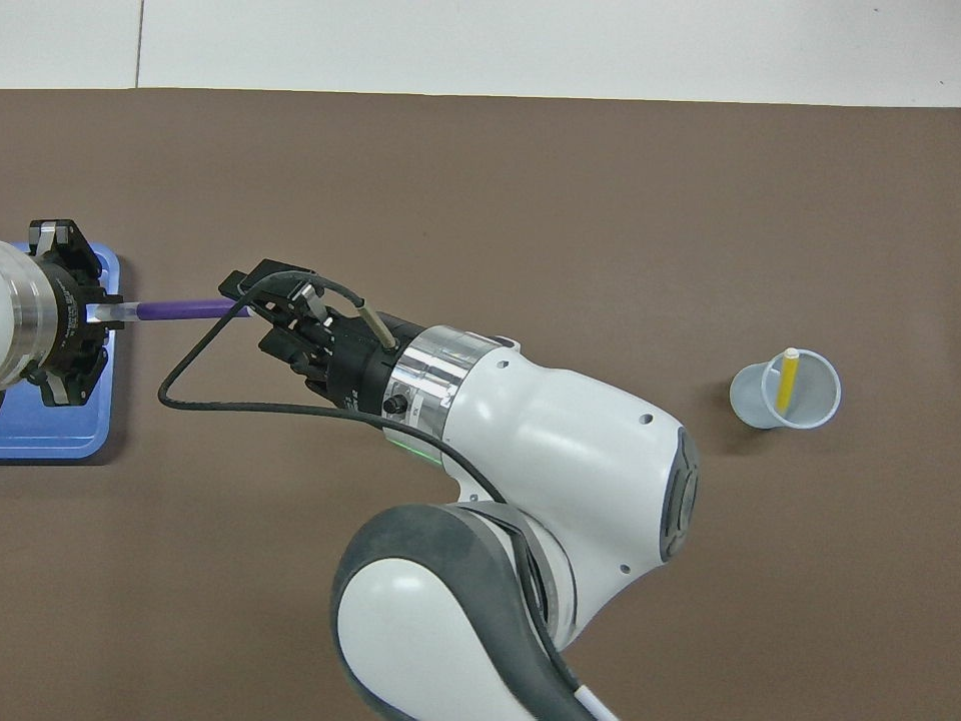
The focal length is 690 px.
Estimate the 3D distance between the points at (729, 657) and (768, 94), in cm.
73.8
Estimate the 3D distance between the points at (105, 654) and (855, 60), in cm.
124.6
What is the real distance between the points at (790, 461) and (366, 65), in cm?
76.0
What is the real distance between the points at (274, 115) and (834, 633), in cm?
97.6
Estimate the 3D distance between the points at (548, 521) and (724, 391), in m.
0.591
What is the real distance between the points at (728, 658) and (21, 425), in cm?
91.4
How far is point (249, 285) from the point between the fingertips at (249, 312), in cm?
8.5
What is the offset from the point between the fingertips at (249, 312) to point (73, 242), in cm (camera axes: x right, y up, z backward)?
-10.9, 4.5, 6.5
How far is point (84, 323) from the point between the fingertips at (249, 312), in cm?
13.6
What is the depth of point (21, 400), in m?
0.860
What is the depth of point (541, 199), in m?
0.920
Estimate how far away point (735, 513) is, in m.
0.858
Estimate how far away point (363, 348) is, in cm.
44.7
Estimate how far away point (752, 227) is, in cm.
91.3
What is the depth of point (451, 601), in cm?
30.1
